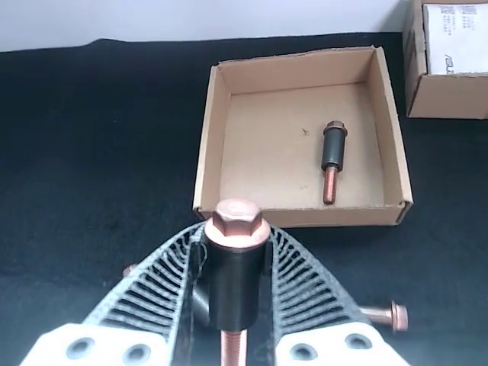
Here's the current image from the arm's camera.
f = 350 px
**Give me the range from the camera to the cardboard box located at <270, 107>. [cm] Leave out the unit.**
35.2

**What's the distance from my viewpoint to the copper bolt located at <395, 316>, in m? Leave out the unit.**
0.229

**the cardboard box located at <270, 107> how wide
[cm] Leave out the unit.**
15.7

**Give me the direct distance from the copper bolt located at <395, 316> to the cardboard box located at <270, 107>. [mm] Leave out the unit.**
217

